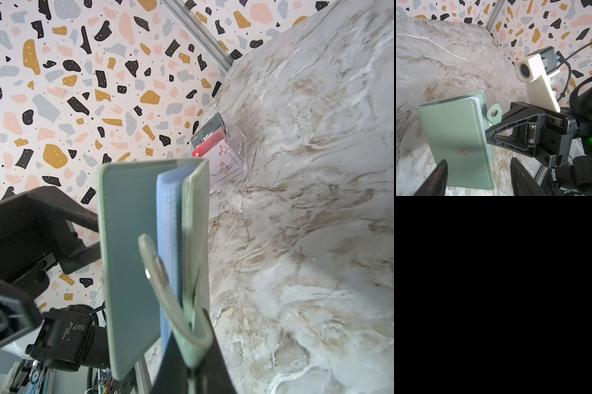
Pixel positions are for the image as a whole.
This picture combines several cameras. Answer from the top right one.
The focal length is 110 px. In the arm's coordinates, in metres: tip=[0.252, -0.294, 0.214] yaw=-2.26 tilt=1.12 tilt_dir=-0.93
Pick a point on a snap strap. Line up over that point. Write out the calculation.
Snap strap: pixel (494, 113)
Going straight down, the gripper lands at: (455, 173)
Error right in the image ≈ 0.027 m
Error up in the image ≈ 0.060 m
Image right, in the arm's axes = (cos(yaw), sin(yaw)) = (cos(-2.26), sin(-2.26)) = (-0.636, -0.772)
Image up, in the arm's axes = (-sin(yaw), cos(yaw)) = (0.772, -0.636)
Move = error right · image right + error up · image up = 0.027 · (-0.636, -0.772) + 0.060 · (0.772, -0.636) = (0.029, -0.059) m
Goal = tip + move = (0.252, -0.294) + (0.029, -0.059) = (0.281, -0.353) m
Length of the move = √(0.029² + (-0.059)²) = 0.066 m
Lined up already (within 0.02 m)? 0.066 ≥ 0.02, so no
